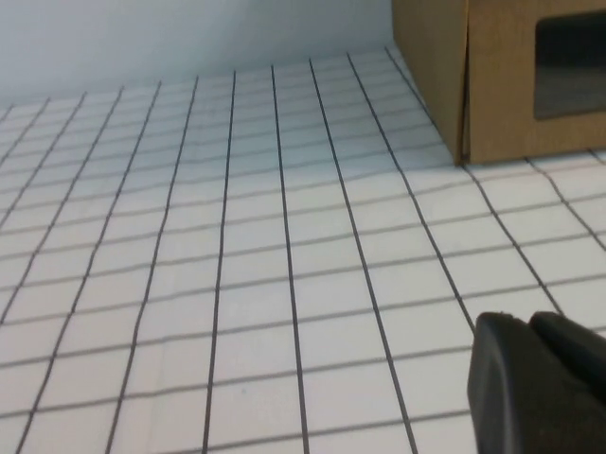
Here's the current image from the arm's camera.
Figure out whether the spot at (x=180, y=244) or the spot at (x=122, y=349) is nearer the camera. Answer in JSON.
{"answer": "spot at (x=122, y=349)"}
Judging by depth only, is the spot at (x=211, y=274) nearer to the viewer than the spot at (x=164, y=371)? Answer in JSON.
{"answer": false}
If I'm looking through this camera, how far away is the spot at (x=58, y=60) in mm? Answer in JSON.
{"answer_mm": 709}
